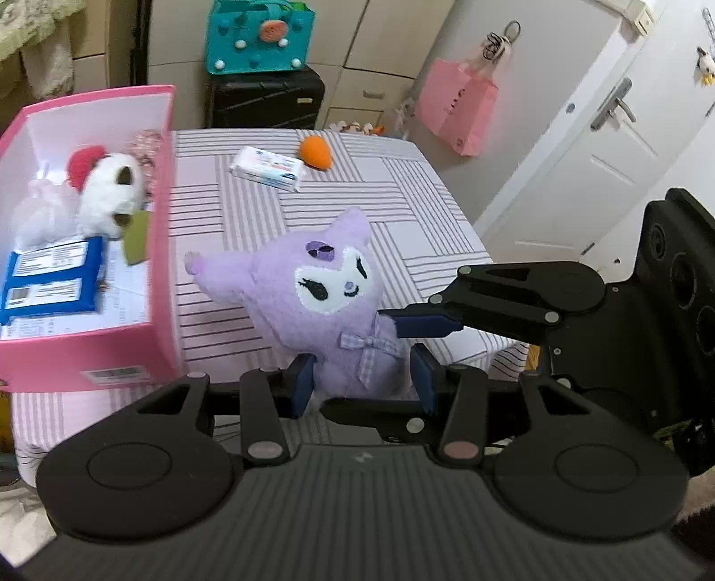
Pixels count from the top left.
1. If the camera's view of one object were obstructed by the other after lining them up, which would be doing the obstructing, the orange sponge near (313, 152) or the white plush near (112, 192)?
the white plush
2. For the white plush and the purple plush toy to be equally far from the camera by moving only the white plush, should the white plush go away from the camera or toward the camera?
toward the camera
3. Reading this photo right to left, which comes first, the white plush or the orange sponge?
the orange sponge
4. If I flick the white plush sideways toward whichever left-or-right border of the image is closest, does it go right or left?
left
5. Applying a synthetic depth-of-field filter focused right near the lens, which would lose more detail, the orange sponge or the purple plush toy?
the orange sponge
